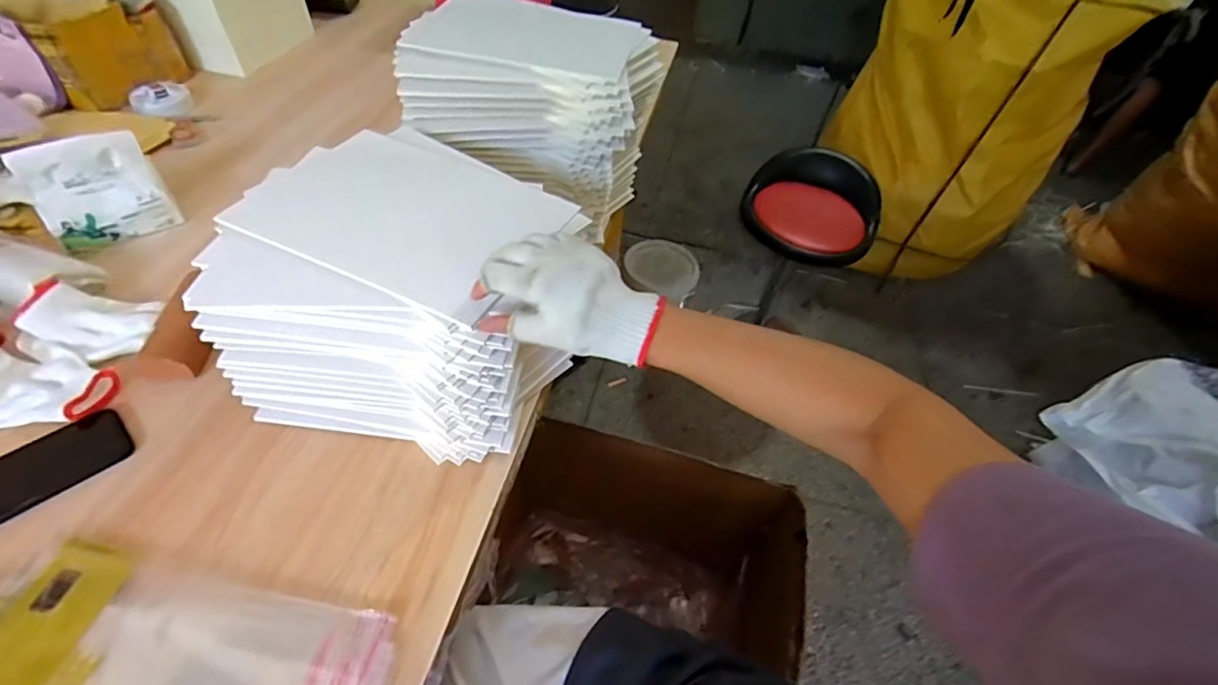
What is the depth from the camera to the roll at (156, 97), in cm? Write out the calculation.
Opposite edges: (127, 100), (193, 100)
Physical size parallel to the image plane ≈ 12.0 cm
Apparent size = 193 − 127 = 66 px
Focal length ≈ 540 px
Distance from the camera = focal length × physical size ÷ apparent size = 540 × 12.0 ÷ 66 = 98.2 cm
